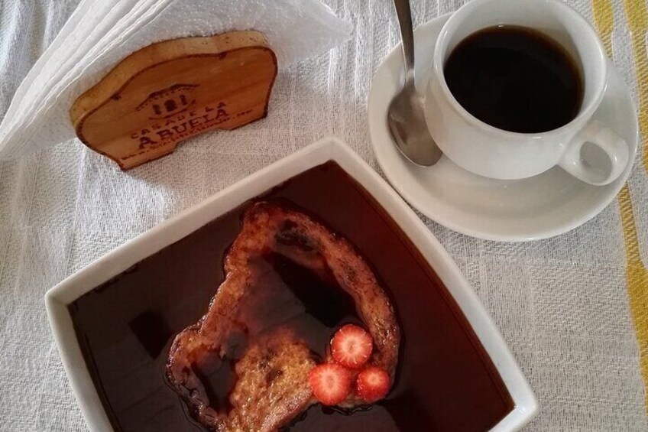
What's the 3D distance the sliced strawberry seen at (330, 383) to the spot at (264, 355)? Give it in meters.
0.040 m.
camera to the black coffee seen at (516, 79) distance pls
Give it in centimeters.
48.4 cm.
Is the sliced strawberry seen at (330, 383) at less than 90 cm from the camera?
Yes.
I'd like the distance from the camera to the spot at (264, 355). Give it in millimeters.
487 mm.
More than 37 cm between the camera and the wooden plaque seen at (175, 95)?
Yes.
